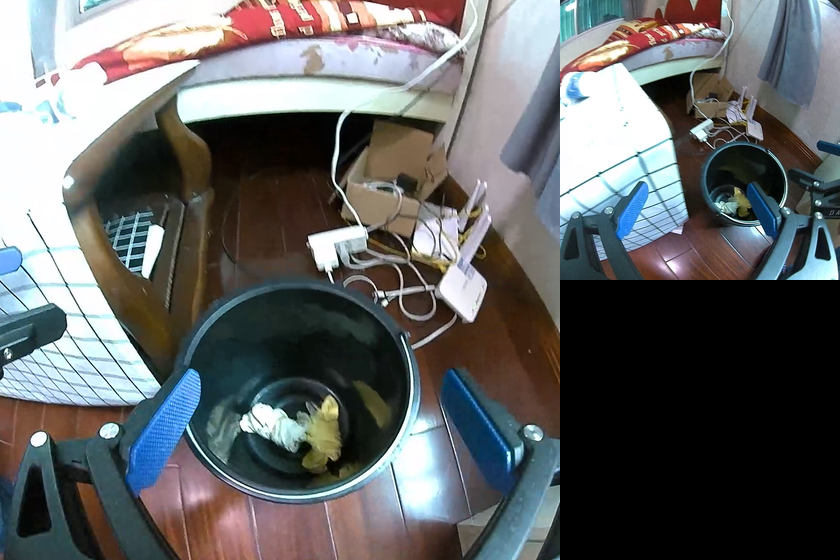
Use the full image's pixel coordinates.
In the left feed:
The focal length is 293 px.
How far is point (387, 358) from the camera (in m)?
0.314
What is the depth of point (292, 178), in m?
0.906
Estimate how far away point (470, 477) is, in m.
0.392
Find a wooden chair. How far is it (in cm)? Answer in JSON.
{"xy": [183, 204], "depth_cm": 66.3}
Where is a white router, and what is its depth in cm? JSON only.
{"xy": [462, 285], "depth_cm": 61.1}
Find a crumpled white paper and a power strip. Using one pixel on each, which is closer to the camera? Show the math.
Crumpled white paper: pixel (272, 426), depth ≈ 41.2 cm
Power strip: pixel (341, 244), depth ≈ 65.2 cm
Compare the depths: 41.2 < 65.2
Closer to the camera: crumpled white paper
